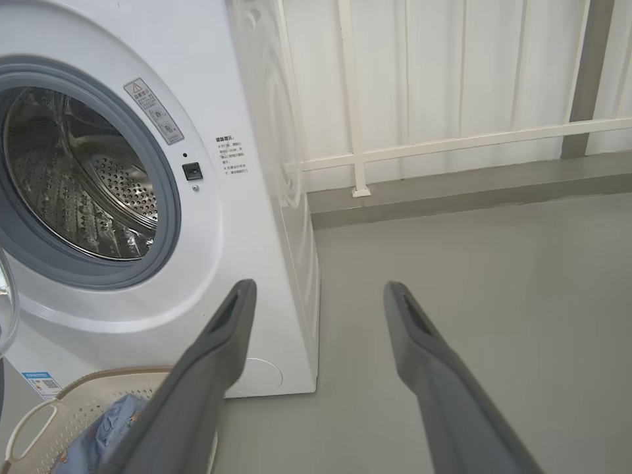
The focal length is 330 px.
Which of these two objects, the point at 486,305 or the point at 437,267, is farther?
the point at 437,267

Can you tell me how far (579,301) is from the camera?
2.325 ft

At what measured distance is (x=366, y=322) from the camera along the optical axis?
2.494ft

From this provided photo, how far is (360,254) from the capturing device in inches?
40.32

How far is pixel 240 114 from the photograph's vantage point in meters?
0.37

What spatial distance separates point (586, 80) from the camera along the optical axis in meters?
1.09

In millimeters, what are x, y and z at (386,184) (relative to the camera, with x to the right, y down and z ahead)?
(290, -216, 1346)

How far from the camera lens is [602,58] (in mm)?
1057

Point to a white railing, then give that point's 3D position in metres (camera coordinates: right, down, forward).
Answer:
(481,135), at (0.593, -0.361, 1.174)

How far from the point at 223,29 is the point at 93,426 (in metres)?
0.65

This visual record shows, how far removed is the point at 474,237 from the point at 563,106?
62.8cm

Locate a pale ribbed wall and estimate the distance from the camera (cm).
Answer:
(455,66), 112.0 cm

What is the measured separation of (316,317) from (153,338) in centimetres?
33.6

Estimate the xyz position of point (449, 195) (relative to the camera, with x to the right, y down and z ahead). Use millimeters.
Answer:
(470, -144, 1156)

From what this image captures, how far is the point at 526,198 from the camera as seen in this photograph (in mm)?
1147

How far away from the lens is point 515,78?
3.669ft

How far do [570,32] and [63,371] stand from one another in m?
1.66

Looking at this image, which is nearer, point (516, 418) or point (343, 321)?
point (516, 418)

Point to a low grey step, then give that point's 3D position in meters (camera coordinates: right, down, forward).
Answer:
(481, 187), at (0.585, -0.173, 1.162)

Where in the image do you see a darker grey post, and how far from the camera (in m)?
(588, 66), 1.072 m

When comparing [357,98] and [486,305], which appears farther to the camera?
[357,98]
